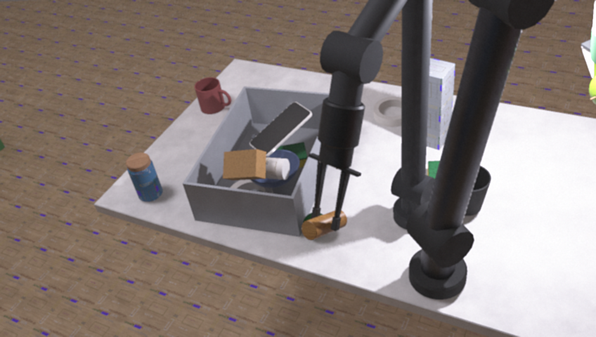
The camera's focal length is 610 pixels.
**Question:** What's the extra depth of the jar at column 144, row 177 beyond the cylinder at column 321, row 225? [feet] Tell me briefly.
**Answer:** It's 1.5 feet deeper.

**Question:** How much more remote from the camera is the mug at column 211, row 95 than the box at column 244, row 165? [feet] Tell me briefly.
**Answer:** Roughly 1.2 feet farther from the camera.

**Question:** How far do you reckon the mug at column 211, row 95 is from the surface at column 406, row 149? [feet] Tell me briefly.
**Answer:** Just about 2.3 feet.

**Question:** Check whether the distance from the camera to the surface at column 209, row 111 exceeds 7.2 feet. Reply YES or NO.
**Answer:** NO.

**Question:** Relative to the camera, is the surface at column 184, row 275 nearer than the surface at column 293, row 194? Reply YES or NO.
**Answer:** NO.

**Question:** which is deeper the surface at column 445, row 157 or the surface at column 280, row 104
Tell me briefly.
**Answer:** It's the surface at column 280, row 104.

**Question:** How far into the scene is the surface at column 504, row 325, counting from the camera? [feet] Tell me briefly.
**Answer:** It's about 3.7 feet away.

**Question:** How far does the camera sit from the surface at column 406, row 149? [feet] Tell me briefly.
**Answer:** Roughly 3.9 feet from the viewpoint.

